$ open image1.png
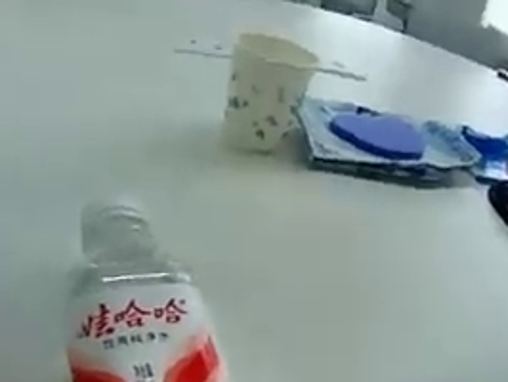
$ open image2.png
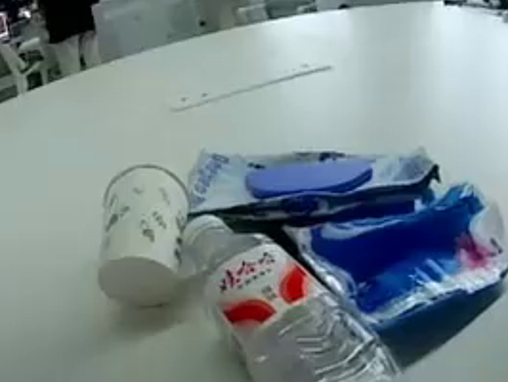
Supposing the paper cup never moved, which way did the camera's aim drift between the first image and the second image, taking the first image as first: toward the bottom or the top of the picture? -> The top.
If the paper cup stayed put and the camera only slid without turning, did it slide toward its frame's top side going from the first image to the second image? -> Yes.
